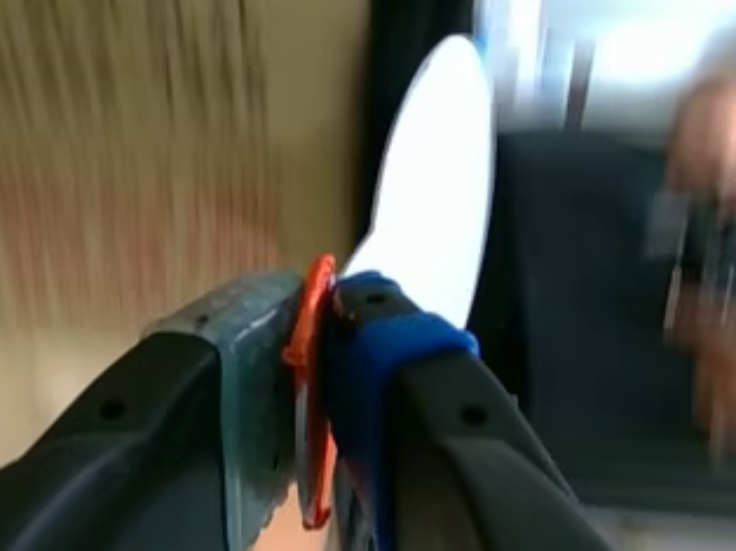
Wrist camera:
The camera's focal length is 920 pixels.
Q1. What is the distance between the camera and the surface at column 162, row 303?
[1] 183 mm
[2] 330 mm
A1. [1] 183 mm

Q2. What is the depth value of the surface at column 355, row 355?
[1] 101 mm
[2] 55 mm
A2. [1] 101 mm

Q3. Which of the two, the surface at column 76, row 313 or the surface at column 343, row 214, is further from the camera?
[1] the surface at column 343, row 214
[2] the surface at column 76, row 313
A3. [2] the surface at column 76, row 313

